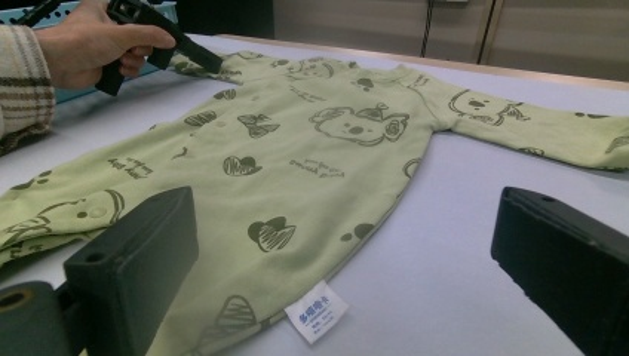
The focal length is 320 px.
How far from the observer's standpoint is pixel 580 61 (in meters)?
1.189

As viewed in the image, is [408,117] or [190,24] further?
[190,24]

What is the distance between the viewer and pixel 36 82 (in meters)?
0.286

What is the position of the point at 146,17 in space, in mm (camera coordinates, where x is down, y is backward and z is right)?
(-175, -350, -184)

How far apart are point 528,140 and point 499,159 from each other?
4.1cm

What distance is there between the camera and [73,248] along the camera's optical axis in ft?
0.646

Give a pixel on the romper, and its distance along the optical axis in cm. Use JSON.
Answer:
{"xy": [312, 149], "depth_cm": 27.2}

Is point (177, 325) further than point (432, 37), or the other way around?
point (432, 37)

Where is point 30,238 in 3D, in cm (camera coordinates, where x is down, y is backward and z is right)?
(3.6, -18.6, -16.5)

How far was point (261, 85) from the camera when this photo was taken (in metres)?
0.380

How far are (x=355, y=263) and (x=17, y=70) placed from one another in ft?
1.073

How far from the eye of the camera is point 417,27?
1.381 meters

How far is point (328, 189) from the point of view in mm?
225

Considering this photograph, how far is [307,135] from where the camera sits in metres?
0.291

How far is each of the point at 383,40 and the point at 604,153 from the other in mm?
1387

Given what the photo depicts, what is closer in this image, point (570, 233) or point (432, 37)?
point (570, 233)

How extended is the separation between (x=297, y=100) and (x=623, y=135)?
0.934 ft

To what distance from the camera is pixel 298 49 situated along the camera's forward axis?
527 millimetres

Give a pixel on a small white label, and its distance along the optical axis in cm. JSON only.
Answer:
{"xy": [315, 312], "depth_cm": 15.3}
